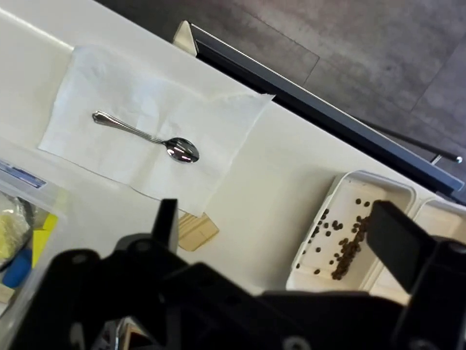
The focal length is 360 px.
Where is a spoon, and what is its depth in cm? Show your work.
Pixel: (166, 142)
Opposite edges: (97, 111), (199, 158)
Size in pixels = √((199 - 97)² + (158 - 111)²) = 112 px
Real size ≈ 16.7 cm
Depth = focal length × real size / size in pixels = 360 × 16.7 / 112 = 53.7 cm
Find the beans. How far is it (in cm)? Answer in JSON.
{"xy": [348, 253], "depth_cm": 62.7}
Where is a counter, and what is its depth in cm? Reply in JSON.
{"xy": [271, 204], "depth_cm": 59.9}
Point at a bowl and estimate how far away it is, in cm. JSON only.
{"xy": [394, 191], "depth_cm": 58.6}
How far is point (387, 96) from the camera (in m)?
1.39
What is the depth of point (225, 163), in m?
0.57
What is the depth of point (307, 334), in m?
0.07
